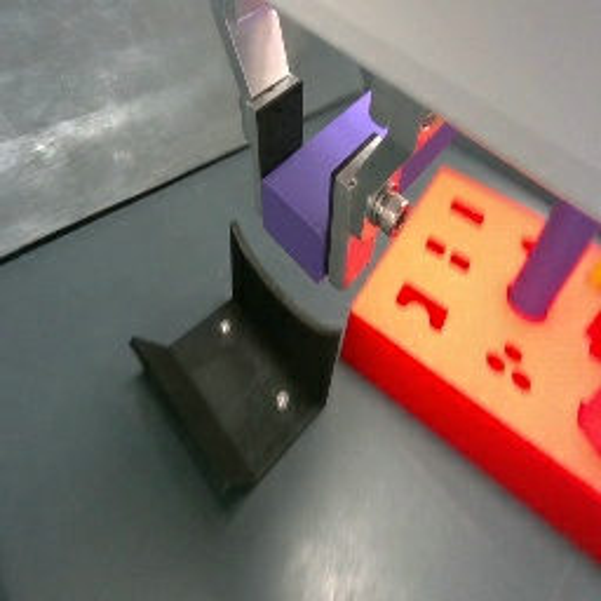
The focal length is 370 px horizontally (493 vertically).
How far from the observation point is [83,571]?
0.229 metres

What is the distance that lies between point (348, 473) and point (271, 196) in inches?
7.67

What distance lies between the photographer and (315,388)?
11.78 inches

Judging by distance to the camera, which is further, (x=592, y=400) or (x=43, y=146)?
(x=43, y=146)

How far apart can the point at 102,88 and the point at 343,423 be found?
0.382 m

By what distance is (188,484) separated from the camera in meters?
0.264

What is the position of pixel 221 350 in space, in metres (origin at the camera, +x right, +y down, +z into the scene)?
(-0.063, 0.033, 0.320)

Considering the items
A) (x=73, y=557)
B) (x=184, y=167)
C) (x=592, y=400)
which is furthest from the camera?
(x=184, y=167)

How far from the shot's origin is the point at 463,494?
280 mm

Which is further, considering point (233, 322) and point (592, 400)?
point (233, 322)

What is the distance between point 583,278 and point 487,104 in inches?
14.99

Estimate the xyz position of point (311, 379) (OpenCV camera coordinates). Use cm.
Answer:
(1.4, 4.8, 29.9)

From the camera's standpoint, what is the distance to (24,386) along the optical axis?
0.961ft

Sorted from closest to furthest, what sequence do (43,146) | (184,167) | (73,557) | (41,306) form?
(73,557) → (41,306) → (43,146) → (184,167)

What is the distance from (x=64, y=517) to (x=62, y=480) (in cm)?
2.1

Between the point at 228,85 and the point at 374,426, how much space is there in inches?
15.35

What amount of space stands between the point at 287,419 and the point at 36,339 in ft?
0.741

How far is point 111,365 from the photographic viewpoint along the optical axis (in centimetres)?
31.0

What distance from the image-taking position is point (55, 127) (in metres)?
0.385

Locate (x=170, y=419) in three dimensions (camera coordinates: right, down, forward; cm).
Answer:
(-9.8, 7.1, 29.0)

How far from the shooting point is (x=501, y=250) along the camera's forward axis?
14.35 inches

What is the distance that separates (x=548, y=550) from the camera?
0.864ft

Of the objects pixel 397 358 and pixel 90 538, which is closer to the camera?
pixel 90 538
